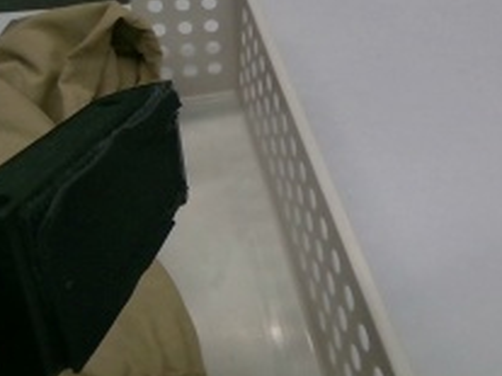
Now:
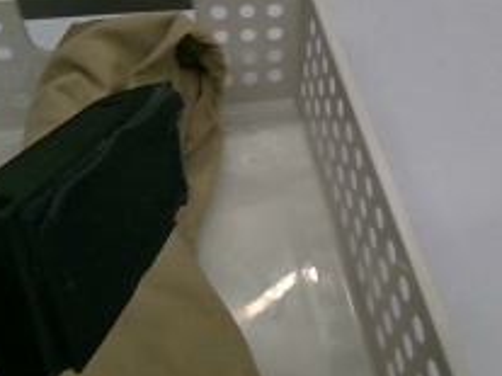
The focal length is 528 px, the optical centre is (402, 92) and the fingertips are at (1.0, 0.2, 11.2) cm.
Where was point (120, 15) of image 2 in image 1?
[57, 9]
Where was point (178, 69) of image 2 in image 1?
[114, 56]
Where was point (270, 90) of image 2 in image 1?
[210, 83]
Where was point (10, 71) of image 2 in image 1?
out of view
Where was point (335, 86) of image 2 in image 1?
[270, 75]
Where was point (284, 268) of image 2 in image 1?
[232, 267]
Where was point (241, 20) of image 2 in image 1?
[177, 13]
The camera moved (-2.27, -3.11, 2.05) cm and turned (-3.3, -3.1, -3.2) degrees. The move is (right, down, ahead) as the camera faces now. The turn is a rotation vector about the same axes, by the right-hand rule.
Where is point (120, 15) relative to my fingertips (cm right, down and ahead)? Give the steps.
Same point in image 1: (57, 9)
Lens distortion: small
With the camera's turn undone = (57, 9) rotated by (3.3, 3.1, 3.2) degrees = (99, -37)
Parallax in y = -37 - 15 = -52 px
Pixels from centre = -37 - 92 = -129 px
Depth = (focal length * move down - pixels from centre * move ahead) / parallax = (528 * (-3.11) - (-129) * 2.05) / (-52) = (-1642.08 - (-264.45)) / (-52) = -1377.63 / (-52) = 26.5 cm
Right of the camera ~ -14.3 cm
Down from the camera ~ -3.9 cm
From the fingertips = (right, down, depth) - fingertips = (-14.3, -3.9, 26.5) - (1.0, 0.2, 11.2) = (-15.3, -4.1, 15.3) cm
Would the fingertips close on that exact spot? no
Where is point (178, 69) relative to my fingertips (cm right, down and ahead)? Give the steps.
Same point in image 1: (114, 56)
Lens distortion: small
With the camera's turn undone = (114, 56) rotated by (3.3, 3.1, 3.2) degrees = (152, 12)
Parallax in y = 12 - 69 = -57 px
Pixels from centre = 12 - 92 = -80 px
Depth = (focal length * move down - pixels from centre * move ahead) / parallax = (528 * (-3.11) - (-80) * 2.05) / (-57) = (-1642.08 - (-164)) / (-57) = -1478.08 / (-57) = 25.9 cm
Right of the camera = (x - centre x) * depth / focal length = (178 - 402) * 25.9 / 528 = -11.0 cm
Down from the camera = (y - centre y) * depth / focal length = (69 - 92) * 25.9 / 528 = -1.1 cm
From the fingertips = (right, down, depth) - fingertips = (-11.0, -1.1, 25.9) - (1.0, 0.2, 11.2) = (-12.0, -1.3, 14.7) cm
Would the fingertips close on that exact spot? no
